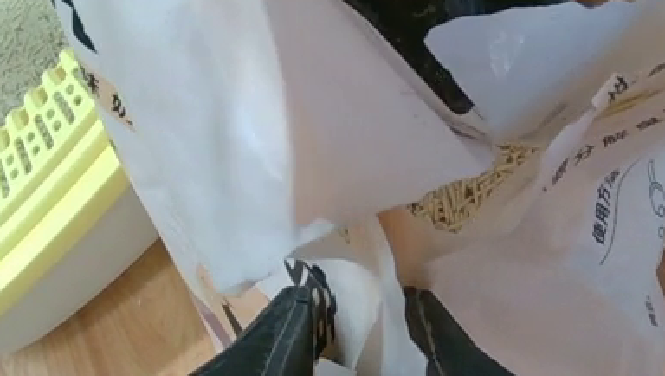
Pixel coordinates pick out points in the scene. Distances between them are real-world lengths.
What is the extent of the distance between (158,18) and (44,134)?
0.696 feet

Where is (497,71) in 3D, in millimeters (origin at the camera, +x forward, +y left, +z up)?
(124, -28, 19)

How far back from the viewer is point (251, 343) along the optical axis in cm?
11.0

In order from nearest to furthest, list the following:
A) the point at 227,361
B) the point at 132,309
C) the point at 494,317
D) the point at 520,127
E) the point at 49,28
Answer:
1. the point at 227,361
2. the point at 520,127
3. the point at 494,317
4. the point at 132,309
5. the point at 49,28

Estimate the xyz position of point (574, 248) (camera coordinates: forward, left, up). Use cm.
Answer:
(17.2, -5.7, -1.4)

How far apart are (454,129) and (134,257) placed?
0.892ft

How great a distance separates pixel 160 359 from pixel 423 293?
9.86 inches

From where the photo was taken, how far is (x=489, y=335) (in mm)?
158

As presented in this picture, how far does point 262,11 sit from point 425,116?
33mm

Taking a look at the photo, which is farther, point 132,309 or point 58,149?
point 132,309

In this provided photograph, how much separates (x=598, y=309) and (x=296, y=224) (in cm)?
10.1

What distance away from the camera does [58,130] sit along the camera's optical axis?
298mm

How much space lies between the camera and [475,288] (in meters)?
0.155

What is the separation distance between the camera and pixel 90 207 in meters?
0.290

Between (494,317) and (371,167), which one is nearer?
(371,167)

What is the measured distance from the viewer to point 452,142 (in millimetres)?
124

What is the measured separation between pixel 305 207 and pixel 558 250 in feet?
0.268

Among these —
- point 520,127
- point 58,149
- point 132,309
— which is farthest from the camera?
point 132,309

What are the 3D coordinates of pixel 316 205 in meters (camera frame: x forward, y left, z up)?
(0.111, 0.002, -0.003)

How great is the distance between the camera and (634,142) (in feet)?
0.551

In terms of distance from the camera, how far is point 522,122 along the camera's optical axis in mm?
130

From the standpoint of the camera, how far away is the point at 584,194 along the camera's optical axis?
16.8 cm
